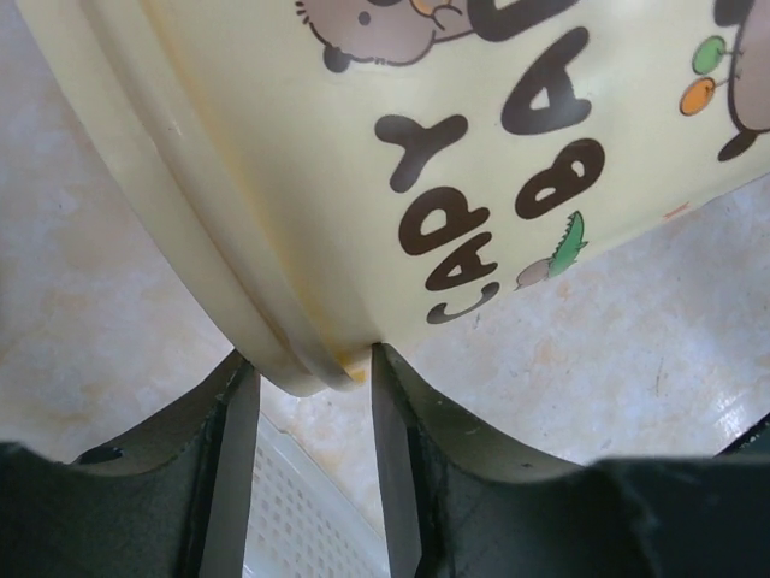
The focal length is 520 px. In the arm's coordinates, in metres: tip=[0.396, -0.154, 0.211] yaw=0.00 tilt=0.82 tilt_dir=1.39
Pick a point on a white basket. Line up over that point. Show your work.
White basket: at (313, 538)
Where the gripper would land: (259, 300)
Error right in the image: about 0.029 m
Error up in the image: about -0.141 m
Image right, in the arm's axes = (cos(yaw), sin(yaw)) = (cos(0.00), sin(0.00)) = (1.000, 0.000)
Image up, in the arm's axes = (-sin(yaw), cos(yaw)) = (0.000, 1.000)
Move = error right * image right + error up * image up = 0.029 * (1.000, 0.000) + (-0.141) * (0.000, 1.000) = (0.029, -0.141) m
New position = tip + move = (0.396, -0.154) + (0.029, -0.141) = (0.425, -0.295) m
Length of the move = sqrt(0.029^2 + (-0.141)^2) = 0.144 m
Lined up already (within 0.02 m)? 0.144 >= 0.02, so no
